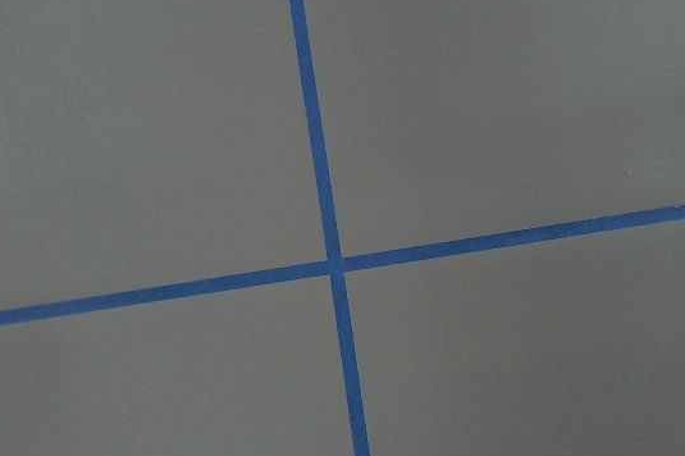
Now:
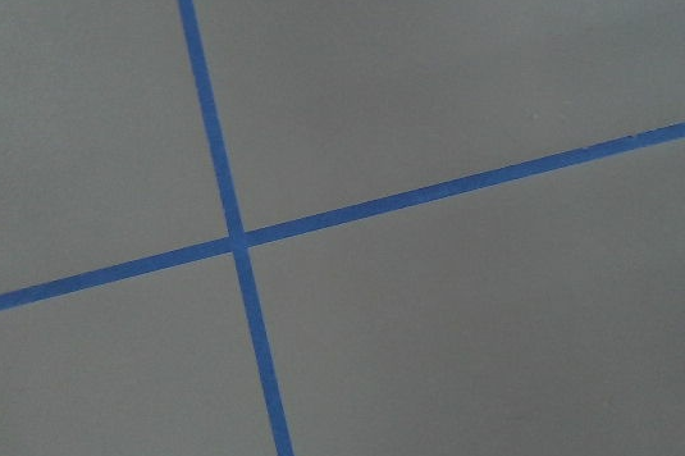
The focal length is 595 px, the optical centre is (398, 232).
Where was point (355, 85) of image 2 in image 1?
[459, 127]
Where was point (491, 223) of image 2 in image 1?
[578, 271]
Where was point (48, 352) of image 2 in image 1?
[148, 353]
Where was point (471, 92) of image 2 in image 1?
[570, 143]
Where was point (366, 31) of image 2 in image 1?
[474, 77]
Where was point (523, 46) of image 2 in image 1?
[623, 103]
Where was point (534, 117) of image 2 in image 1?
[629, 172]
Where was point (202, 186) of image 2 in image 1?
[307, 210]
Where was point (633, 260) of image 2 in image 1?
out of view
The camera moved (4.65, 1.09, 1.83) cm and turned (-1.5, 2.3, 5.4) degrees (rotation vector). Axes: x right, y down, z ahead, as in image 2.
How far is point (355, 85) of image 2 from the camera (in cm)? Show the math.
Same point in image 1: (459, 127)
Lens distortion: small
Without the rotation = (459, 127) rotated by (1.5, -2.3, -5.4) degrees = (424, 107)
Parallax in x = 424 - 355 = 69 px
Pixels from centre = 424 - 398 = 26 px
Depth = (focal length · move right - pixels from centre · move ahead) / parallax = (595 · 4.65 - 26 · 1.83) / 69 = (2766.75 - 47.58) / 69 = 2719.17 / 69 = 39.4 cm
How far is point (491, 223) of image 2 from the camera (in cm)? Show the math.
Same point in image 1: (578, 271)
Lens distortion: small
Without the rotation = (578, 271) rotated by (1.5, -2.3, -5.4) degrees = (554, 239)
Parallax in x = 554 - 491 = 63 px
Pixels from centre = 554 - 398 = 156 px
Depth = (focal length · move right - pixels from centre · move ahead) / parallax = (595 · 4.65 - 156 · 1.83) / 63 = (2766.75 - 285.48) / 63 = 2481.27 / 63 = 39.4 cm
